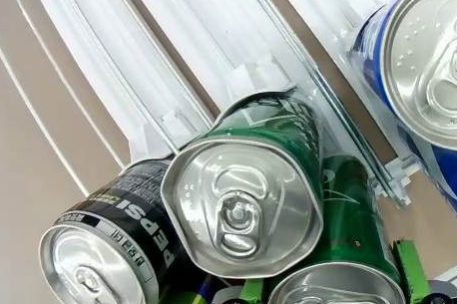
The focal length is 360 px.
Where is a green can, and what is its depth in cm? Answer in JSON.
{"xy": [241, 192], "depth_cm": 10.9}
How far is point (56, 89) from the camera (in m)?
0.261
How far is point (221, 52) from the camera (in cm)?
23.1
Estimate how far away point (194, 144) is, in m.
0.108
